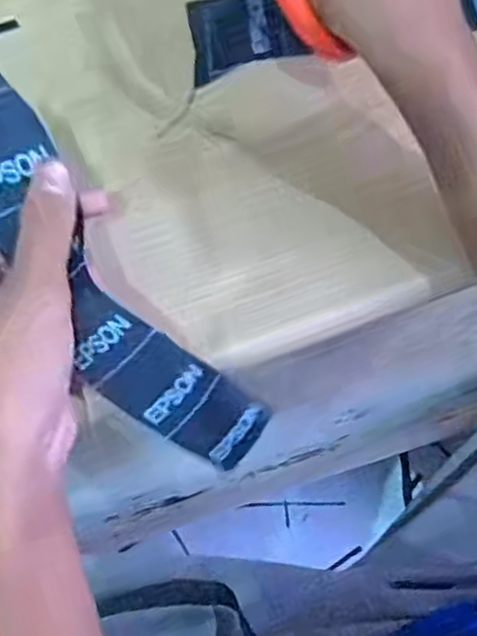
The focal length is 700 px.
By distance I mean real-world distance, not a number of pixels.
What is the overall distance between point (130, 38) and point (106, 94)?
37 mm

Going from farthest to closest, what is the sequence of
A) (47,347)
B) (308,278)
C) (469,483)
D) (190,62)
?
(469,483)
(190,62)
(308,278)
(47,347)

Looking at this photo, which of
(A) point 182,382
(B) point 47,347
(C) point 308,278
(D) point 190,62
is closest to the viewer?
(B) point 47,347

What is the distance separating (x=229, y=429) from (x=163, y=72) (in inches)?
7.36

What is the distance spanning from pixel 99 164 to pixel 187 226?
0.177 feet

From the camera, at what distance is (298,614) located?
49.5 centimetres

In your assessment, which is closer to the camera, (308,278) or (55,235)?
(55,235)

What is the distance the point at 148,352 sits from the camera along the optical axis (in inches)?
11.66

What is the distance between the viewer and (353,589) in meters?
0.506

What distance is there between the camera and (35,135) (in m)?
0.300

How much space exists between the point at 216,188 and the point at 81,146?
0.070m

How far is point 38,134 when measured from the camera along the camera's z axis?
0.300 m

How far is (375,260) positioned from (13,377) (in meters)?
0.169

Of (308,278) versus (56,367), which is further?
(308,278)

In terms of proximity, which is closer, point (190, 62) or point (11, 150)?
point (11, 150)

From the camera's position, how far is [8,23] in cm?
40.7

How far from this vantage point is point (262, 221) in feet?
1.145

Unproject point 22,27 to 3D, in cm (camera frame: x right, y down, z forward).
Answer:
(-10.9, -14.8, 40.4)

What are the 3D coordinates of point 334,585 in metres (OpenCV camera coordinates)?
(0.073, 0.204, 0.510)

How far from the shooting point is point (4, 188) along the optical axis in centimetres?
29.9

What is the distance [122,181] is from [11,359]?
126 millimetres

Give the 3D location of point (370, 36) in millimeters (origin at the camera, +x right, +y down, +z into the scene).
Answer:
(53, -107, 280)

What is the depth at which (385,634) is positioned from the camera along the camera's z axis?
1.519 feet
